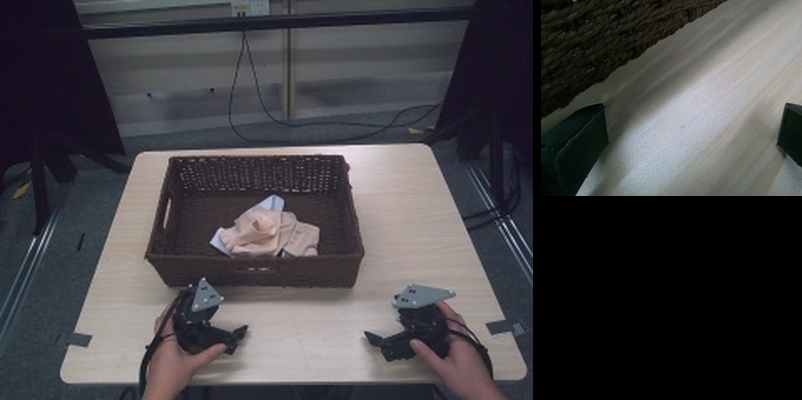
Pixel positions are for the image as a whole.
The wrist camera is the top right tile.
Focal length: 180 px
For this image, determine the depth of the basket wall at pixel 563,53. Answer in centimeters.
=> 8.7
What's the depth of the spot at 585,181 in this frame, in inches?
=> 3.3
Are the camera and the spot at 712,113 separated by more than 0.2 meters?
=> no
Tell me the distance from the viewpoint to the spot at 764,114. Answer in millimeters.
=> 103
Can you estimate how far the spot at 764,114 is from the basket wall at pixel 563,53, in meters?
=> 0.113
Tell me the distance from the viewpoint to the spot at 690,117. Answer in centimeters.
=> 10.3
